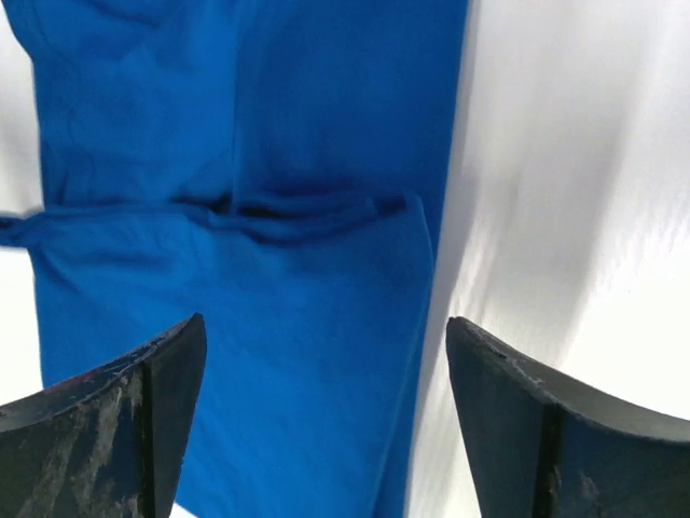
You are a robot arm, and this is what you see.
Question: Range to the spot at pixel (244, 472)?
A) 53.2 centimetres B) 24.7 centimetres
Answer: B

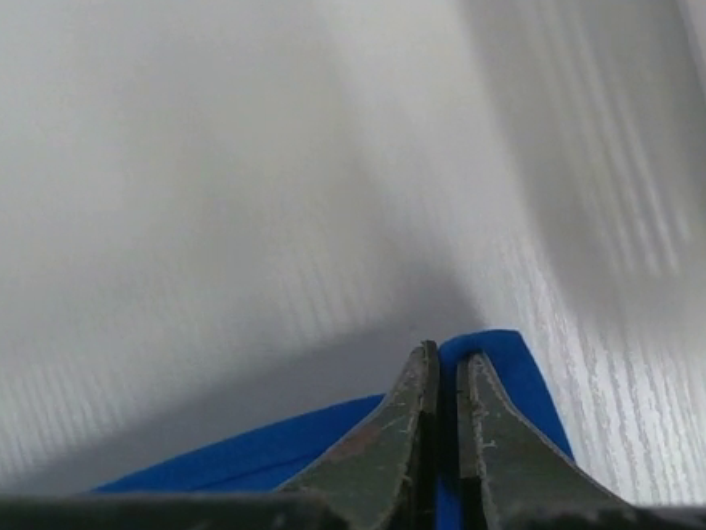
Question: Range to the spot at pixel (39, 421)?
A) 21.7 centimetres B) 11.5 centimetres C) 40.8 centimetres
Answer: A

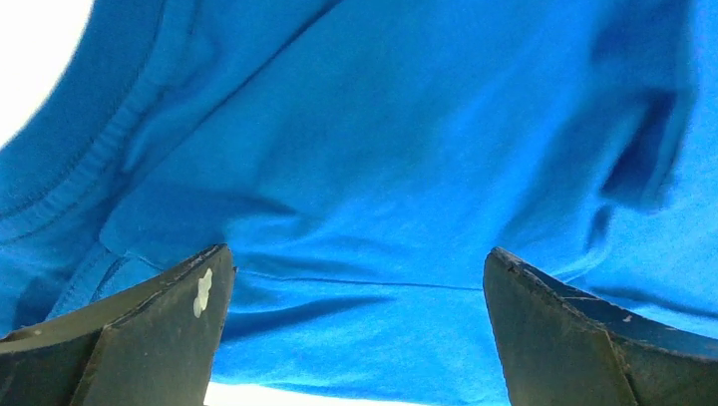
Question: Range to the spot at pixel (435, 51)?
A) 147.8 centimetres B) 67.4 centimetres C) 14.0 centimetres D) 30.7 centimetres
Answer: C

